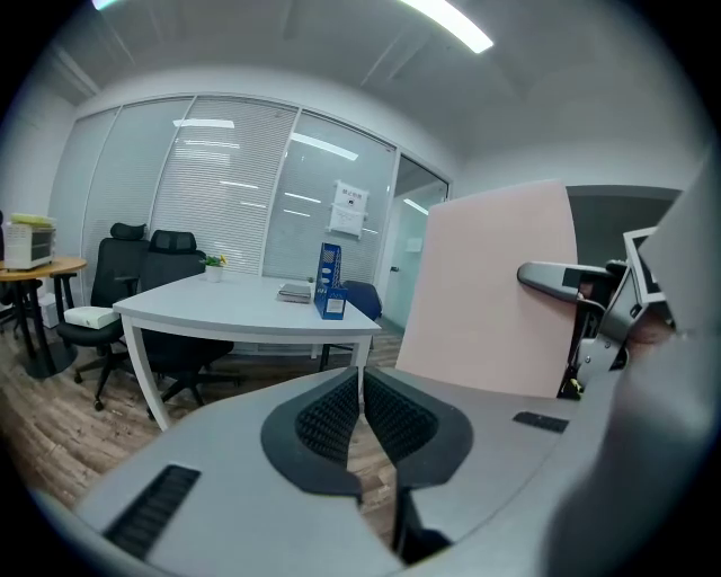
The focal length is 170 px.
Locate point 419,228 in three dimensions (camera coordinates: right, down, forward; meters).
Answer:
(0.911, -0.884, 2.412)

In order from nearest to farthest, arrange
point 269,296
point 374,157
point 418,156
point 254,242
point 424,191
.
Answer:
point 269,296
point 254,242
point 374,157
point 418,156
point 424,191

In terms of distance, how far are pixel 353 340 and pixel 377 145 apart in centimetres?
190.6

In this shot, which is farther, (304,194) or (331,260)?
(304,194)

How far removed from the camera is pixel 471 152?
1909 millimetres

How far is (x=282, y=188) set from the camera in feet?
4.03

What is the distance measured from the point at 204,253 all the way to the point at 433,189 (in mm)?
2783

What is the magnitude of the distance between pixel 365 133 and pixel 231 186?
54.08 inches

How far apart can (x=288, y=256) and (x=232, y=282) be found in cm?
54.5

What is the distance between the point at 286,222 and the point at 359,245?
0.70 metres

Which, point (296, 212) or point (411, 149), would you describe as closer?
point (296, 212)

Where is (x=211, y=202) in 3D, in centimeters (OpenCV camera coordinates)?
(-116.8, -66.8, 100.9)

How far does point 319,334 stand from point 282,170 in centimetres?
139.8

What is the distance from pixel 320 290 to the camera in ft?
2.37

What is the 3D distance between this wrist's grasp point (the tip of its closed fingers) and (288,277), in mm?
1424

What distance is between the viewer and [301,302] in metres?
0.79

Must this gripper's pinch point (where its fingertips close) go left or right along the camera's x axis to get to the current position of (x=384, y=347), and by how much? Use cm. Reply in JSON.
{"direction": "right", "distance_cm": 33.3}

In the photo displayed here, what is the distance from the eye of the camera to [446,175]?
6.297 ft

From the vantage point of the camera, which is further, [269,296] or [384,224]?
[384,224]

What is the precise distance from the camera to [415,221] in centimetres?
246.9

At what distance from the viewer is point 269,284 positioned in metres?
1.05

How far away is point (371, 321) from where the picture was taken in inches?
27.49

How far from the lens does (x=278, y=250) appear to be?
1.32m

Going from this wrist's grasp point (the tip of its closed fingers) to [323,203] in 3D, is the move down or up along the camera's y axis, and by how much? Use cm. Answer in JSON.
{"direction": "up", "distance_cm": 78.8}

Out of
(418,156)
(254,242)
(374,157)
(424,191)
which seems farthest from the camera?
(424,191)

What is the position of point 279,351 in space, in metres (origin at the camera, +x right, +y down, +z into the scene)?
(-0.782, 0.637, 1.534)

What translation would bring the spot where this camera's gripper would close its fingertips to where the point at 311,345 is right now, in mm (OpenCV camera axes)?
(-494, 547, 1539)
